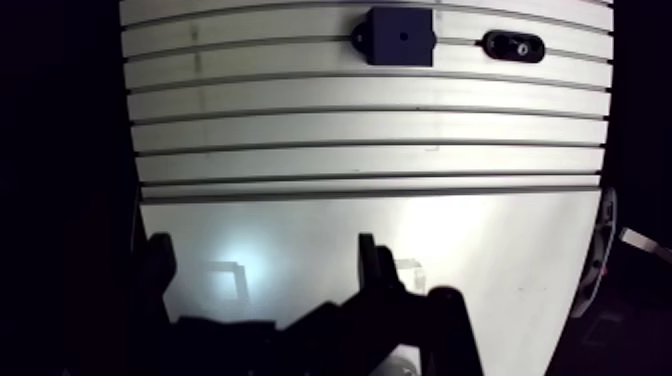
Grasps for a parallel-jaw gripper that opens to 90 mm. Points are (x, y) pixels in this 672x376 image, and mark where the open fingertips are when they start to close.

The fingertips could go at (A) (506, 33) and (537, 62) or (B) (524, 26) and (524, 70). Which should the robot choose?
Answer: B

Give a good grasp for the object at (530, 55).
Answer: [[520, 70], [523, 26]]

